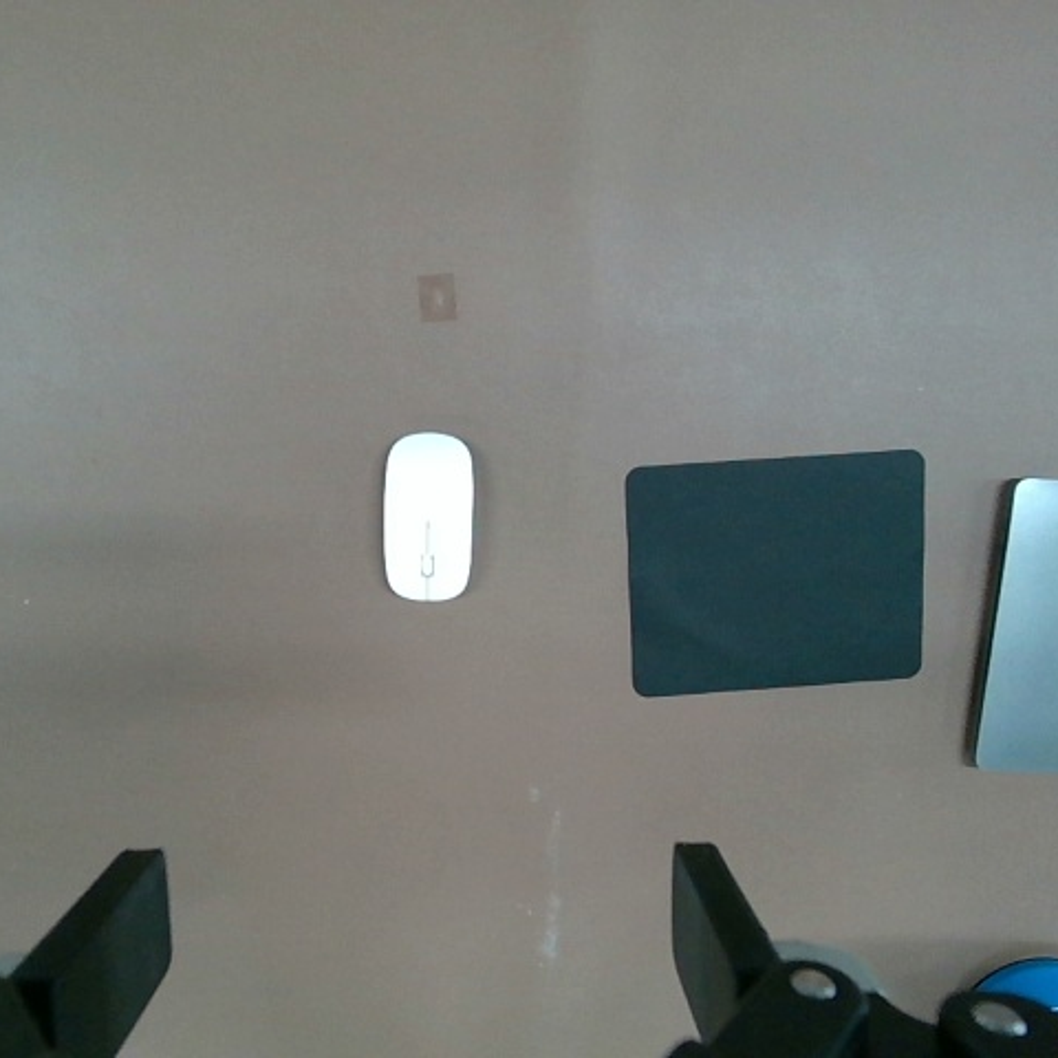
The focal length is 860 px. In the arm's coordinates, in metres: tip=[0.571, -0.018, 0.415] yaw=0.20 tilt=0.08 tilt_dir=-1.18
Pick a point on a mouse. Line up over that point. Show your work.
Mouse: pixel (430, 519)
Where the gripper would land: (454, 530)
Error right in the picture ≈ -0.015 m
Error up in the picture ≈ 0.008 m
Picture right, in the arm's axes = (cos(yaw), sin(yaw)) = (cos(0.20), sin(0.20)) = (0.980, 0.199)
Picture up, in the arm's axes = (-sin(yaw), cos(yaw)) = (-0.199, 0.980)
Move = error right × picture right + error up × picture up = -0.015 × (0.980, 0.199) + 0.008 × (-0.199, 0.980) = (-0.016, 0.005) m
Goal = tip + move = (0.571, -0.018) + (-0.016, 0.005) = (0.555, -0.013) m
Length of the move = √((-0.016)² + 0.005²) = 0.017 m
Already lined up (within 0.02 m)? 0.017 < 0.02, so yes
